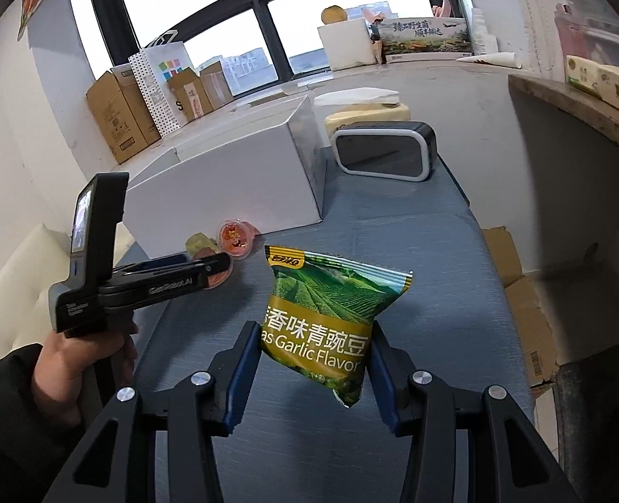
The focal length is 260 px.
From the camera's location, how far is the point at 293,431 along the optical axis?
0.451 feet

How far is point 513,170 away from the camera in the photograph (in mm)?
502

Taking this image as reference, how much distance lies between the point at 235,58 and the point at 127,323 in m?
1.19

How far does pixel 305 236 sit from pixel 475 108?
50.7cm

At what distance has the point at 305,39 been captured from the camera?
0.83 meters

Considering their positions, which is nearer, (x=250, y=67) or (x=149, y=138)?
(x=149, y=138)

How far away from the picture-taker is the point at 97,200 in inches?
5.29

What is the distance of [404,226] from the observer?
0.25m

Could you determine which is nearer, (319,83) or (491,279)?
(491,279)

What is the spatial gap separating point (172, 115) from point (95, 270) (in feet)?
3.07

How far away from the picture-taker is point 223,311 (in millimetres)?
235

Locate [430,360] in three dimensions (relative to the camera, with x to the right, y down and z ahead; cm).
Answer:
(7.9, 7.0, 14.8)

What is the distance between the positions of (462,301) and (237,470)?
199 mm

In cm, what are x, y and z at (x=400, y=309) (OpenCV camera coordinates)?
(6.8, 4.3, 18.4)

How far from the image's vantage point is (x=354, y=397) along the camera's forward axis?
0.312 feet

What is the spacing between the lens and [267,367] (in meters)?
0.18

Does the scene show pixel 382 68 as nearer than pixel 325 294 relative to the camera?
No

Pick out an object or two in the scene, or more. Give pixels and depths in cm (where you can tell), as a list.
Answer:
- white open box [237, 187]: 27.2 cm
- cream sofa [7, 290]
- dark grey container [384, 153]: 30.7 cm
